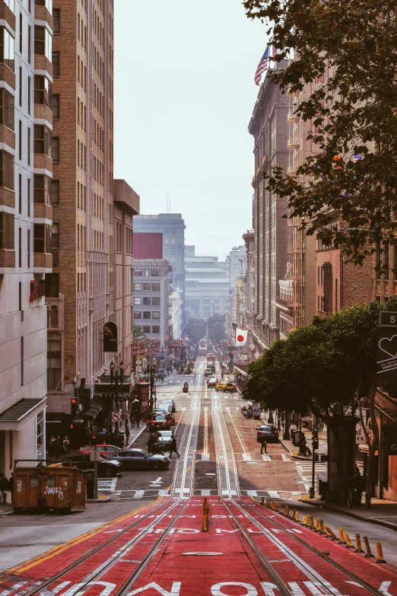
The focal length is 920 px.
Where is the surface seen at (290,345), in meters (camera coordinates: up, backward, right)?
(-2.41, -46.41, 4.65)

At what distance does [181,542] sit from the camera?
79.2ft

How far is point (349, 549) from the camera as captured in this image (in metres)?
22.8

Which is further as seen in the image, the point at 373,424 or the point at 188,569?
the point at 373,424

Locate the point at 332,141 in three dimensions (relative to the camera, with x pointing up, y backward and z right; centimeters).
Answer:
(315, -1864, 271)

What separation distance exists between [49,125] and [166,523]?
104 ft

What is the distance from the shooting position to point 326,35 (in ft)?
58.2

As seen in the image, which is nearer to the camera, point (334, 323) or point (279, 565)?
point (279, 565)

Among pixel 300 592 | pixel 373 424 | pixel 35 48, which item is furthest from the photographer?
pixel 35 48

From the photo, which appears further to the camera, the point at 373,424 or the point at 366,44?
the point at 373,424

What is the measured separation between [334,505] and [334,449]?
3.10 meters

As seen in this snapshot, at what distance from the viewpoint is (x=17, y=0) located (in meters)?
46.3

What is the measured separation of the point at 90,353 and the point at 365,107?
59.3 m

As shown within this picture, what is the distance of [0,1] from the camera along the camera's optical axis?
134ft

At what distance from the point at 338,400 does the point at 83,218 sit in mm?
35540

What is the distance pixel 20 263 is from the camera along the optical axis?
48.1 meters

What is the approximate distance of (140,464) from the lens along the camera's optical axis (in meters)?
60.0

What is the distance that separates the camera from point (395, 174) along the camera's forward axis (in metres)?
17.8

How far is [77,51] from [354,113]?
56.3 meters

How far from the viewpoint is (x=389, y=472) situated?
162ft

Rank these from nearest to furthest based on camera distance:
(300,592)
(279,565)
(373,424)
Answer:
(300,592), (279,565), (373,424)

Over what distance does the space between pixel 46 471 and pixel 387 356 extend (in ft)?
50.9

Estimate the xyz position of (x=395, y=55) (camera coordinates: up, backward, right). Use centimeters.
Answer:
(470, -1786, 381)
